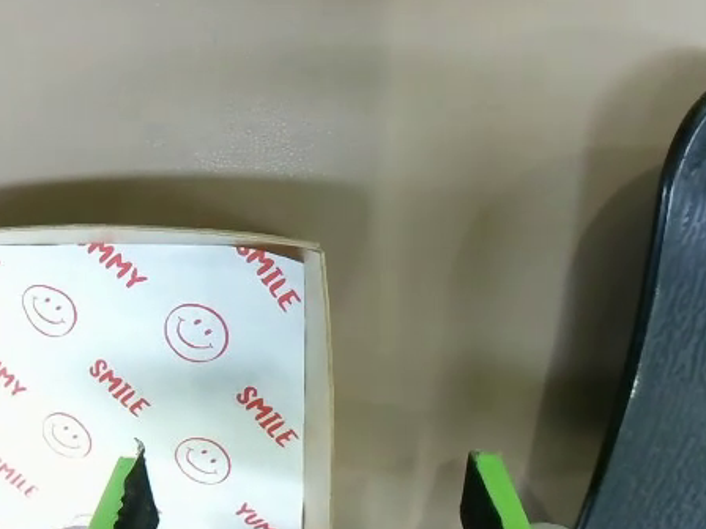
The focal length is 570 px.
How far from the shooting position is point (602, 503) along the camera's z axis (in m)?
0.158

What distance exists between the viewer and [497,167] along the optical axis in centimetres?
13.2

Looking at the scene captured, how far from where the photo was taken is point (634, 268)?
13.9 cm

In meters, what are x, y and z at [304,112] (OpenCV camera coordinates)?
(-0.011, -0.035, 0.129)

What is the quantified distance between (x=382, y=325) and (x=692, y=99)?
0.330ft

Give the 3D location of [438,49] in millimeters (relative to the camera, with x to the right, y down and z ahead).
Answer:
(20, -49, 123)

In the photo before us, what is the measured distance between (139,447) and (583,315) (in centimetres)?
13.3

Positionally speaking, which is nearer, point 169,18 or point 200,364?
point 169,18

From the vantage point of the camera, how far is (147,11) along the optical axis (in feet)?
0.396

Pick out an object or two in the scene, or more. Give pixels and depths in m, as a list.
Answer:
- empty lined box (106, 377): 0.151 m

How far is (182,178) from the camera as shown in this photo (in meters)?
0.134

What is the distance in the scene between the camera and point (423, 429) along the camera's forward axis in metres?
0.155

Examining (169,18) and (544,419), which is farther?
(544,419)

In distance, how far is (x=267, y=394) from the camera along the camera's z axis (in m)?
0.151

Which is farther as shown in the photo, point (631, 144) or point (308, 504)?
point (308, 504)

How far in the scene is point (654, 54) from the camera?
121 millimetres

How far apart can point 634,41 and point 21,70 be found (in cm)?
15.2
